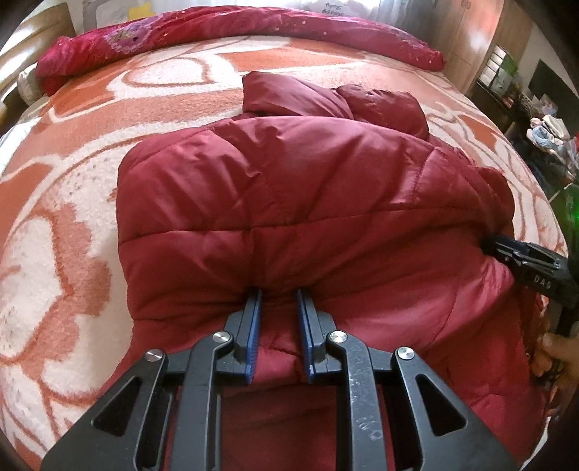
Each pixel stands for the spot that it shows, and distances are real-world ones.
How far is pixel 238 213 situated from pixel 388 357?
0.095 metres

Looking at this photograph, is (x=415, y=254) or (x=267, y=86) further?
(x=267, y=86)

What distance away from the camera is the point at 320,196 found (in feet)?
0.377

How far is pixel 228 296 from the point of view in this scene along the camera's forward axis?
113 millimetres

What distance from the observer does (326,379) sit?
0.222 feet

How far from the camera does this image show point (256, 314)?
99 mm

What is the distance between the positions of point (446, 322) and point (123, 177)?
0.226 meters

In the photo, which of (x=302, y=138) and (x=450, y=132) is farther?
(x=450, y=132)

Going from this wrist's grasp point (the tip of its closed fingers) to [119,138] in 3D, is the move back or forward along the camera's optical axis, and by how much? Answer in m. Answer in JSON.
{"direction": "forward", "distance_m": 0.100}

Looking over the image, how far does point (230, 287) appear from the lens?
4.40 inches

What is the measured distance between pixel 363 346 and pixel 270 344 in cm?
4.9

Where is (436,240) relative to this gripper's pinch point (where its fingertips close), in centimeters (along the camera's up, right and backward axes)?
(3.2, 11.4, -0.1)

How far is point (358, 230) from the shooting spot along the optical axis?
0.382 feet

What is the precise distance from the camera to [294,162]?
0.113 m

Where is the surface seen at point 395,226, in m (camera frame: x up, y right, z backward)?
(0.006, 0.068, -0.118)

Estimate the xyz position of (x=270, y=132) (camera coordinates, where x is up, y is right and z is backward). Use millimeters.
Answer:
(60, -5, -118)

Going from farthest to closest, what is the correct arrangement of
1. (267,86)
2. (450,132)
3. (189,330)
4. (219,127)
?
(450,132) > (267,86) > (219,127) > (189,330)

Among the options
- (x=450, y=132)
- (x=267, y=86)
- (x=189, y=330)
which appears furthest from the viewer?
(x=450, y=132)

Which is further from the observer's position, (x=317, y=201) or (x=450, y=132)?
(x=450, y=132)

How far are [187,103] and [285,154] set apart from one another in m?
0.263

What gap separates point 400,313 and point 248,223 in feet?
0.330

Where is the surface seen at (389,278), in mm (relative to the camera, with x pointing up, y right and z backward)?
(-25, 68, -124)

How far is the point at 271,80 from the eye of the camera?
0.198 meters

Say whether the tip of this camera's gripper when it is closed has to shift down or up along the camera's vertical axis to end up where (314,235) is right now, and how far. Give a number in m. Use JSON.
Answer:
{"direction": "up", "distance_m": 0.036}

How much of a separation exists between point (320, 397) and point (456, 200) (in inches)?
6.19

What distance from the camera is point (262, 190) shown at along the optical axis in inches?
4.39

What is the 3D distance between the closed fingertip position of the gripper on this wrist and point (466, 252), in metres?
0.155
